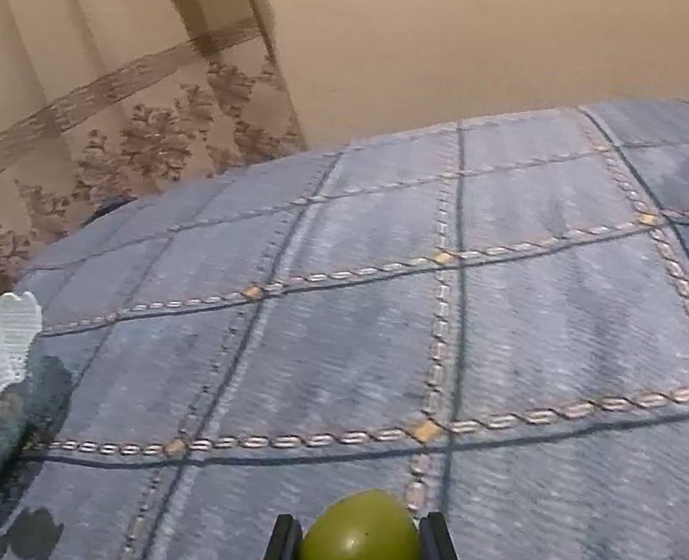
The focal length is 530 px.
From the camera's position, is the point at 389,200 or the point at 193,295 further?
the point at 389,200

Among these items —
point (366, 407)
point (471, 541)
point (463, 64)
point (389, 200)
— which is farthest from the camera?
point (463, 64)

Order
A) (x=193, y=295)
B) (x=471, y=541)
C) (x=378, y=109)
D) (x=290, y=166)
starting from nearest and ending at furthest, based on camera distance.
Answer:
(x=471, y=541)
(x=193, y=295)
(x=290, y=166)
(x=378, y=109)

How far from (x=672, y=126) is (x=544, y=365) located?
12.48 inches

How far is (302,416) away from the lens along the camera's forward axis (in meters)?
0.241

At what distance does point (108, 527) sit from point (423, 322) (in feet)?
0.621

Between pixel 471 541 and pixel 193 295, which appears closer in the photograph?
pixel 471 541

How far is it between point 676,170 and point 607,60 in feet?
2.729

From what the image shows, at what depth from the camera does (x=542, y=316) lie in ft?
0.806

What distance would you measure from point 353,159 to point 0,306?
35.3 centimetres

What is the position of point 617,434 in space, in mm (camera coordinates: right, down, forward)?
(104, 55, 175)

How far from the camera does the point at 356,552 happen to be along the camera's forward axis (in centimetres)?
9.4

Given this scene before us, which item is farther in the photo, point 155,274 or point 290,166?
point 290,166

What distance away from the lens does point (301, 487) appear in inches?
8.08

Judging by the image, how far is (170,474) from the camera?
9.15 inches

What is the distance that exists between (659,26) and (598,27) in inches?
5.41

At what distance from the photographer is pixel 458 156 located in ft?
1.484

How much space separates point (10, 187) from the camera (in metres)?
0.567

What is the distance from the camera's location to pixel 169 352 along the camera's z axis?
1.065ft

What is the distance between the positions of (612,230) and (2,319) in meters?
0.442

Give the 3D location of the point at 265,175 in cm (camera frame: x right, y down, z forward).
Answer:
(-8.4, -11.4, 56.1)

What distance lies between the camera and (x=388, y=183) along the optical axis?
44.0cm

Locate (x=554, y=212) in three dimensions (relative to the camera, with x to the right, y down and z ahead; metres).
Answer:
(0.132, -0.047, 0.319)
